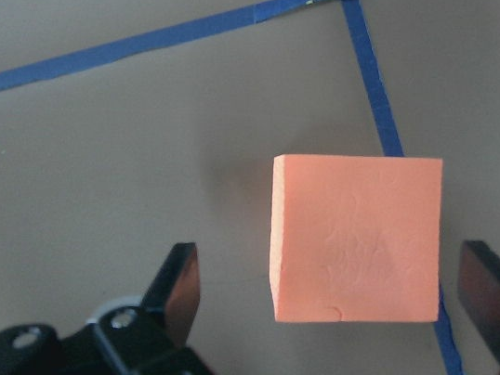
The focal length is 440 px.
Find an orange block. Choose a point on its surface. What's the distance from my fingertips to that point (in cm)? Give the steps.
Where the fingertips would meet: at (327, 256), depth ≈ 15.9 cm
Orange block: at (356, 241), depth ≈ 16.1 cm
Forward = object depth - fingertip depth = 16.1 - 15.9 = 0.2 cm
Right of the fingertips ≈ 1.1 cm
Down from the fingertips ≈ -0.5 cm
Distance = sqrt(forward^2 + right^2 + down^2) = sqrt(0.2^2 + 1.1^2 + (-0.5)^2) = 1.2 cm
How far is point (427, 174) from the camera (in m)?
0.16
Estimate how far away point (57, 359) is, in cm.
9.5
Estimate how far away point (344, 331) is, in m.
0.22
